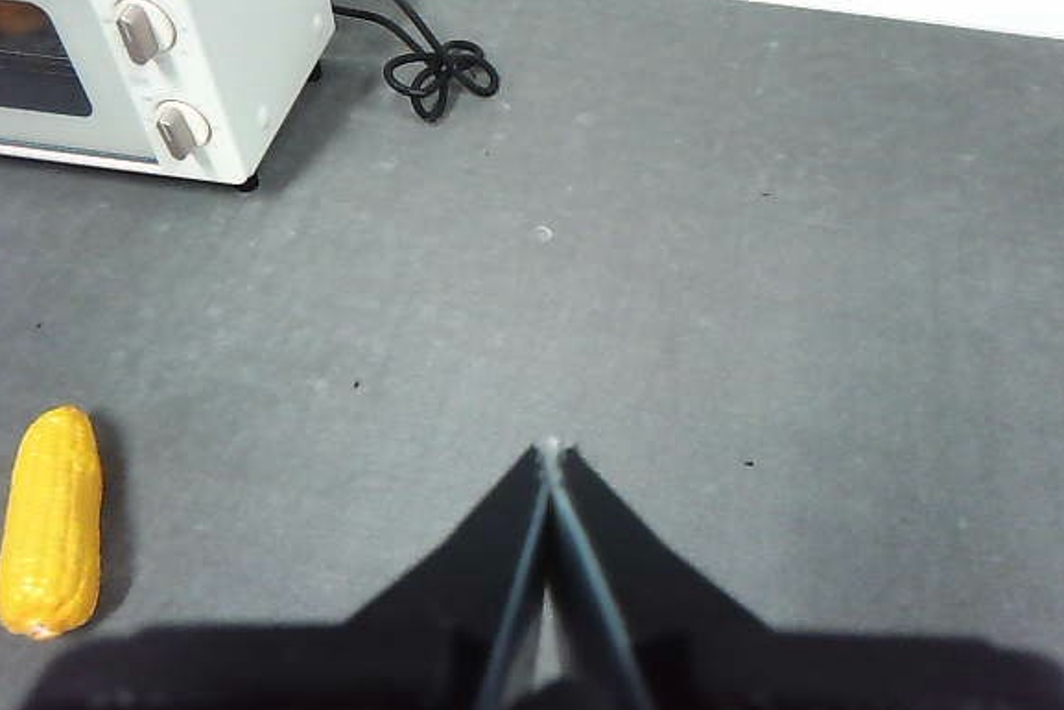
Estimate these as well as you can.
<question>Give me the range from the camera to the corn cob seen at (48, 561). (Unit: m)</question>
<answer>0.405</answer>
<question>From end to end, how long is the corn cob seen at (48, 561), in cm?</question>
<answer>12.3</answer>
